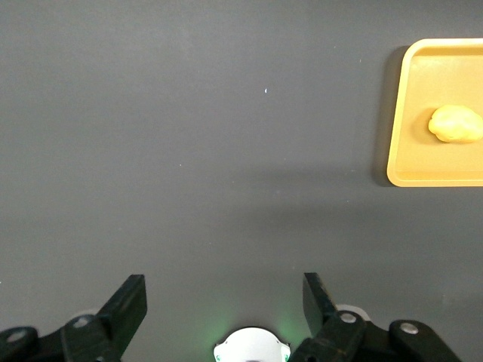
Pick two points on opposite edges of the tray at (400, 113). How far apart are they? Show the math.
Real size ~ 26.7 cm
Opposite edges: (434, 39), (434, 186)
Size in the image = 186 - 39 = 147 px
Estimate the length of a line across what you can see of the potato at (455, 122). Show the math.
Real size ~ 6.9 cm
Opposite edges: (455, 105), (455, 142)
Size in the image = 142 - 105 = 37 px
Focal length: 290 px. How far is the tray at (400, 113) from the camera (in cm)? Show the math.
Distance = focal length * real size / size in the image = 290 * 26.7 / 147 = 52.7 cm
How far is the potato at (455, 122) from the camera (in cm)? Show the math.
Distance = focal length * real size / size in the image = 290 * 6.9 / 37 = 54.1 cm
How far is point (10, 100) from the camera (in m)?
0.547
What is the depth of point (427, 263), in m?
0.647
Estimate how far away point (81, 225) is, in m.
0.623
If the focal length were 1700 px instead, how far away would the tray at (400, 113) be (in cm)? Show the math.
Distance = focal length * real size / size in the image = 1700 * 26.7 / 147 = 308.8 cm
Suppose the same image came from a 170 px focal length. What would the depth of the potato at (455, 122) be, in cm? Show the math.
Distance = focal length * real size / size in the image = 170 * 6.9 / 37 = 31.7 cm
